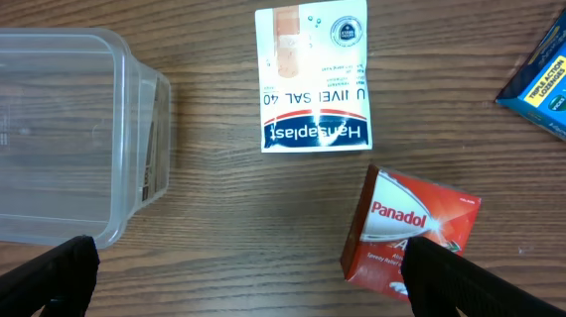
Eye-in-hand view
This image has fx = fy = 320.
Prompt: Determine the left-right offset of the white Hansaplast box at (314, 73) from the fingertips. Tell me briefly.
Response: Around 4.8 cm right.

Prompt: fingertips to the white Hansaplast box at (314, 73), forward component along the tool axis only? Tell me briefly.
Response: 15.7 cm ahead.

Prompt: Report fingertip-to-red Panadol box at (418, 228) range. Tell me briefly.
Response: About 18.2 cm from the red Panadol box at (418, 228).

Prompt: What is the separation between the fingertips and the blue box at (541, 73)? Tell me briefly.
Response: 24.0 cm from the fingertips.

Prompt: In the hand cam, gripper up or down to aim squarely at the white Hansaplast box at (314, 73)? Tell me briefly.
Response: Needs to go up.

